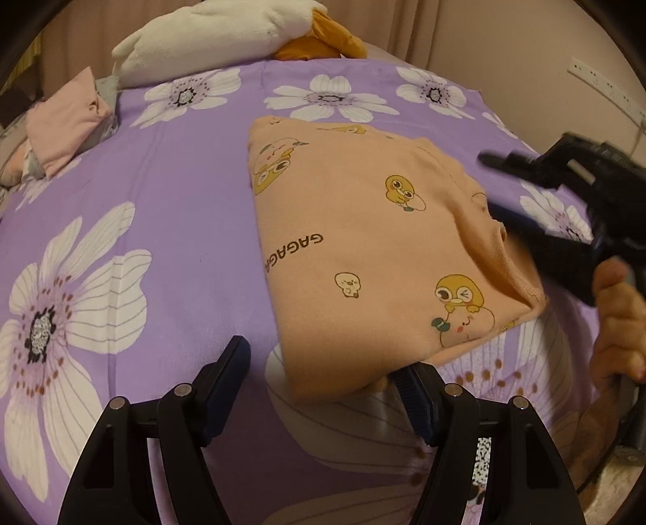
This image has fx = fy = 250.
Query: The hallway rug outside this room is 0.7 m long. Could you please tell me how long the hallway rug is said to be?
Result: 0.7 m
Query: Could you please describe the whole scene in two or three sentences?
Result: A folded peach-orange piece of clothing with small cartoon prints lies on a purple bed cover with large white flowers. Black gripper jaws reach in from the bottom, and a hand holding a black device is visible on the right. Behind them are more folded fabrics, a beige curtain and a plain wall with a white power strip.
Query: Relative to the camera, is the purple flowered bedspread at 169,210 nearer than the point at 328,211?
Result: Nope.
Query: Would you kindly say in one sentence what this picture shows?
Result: The picture shows black gripper jaws at the near edge of a folded peach-orange garment on a bed, with a hand holding another black device at the right.
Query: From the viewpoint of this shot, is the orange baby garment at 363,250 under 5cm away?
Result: Nope.
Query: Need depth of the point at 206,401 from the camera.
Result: 6.6cm.
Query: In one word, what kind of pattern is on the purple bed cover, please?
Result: Floral
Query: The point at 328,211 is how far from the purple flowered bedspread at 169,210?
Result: 13.1cm.
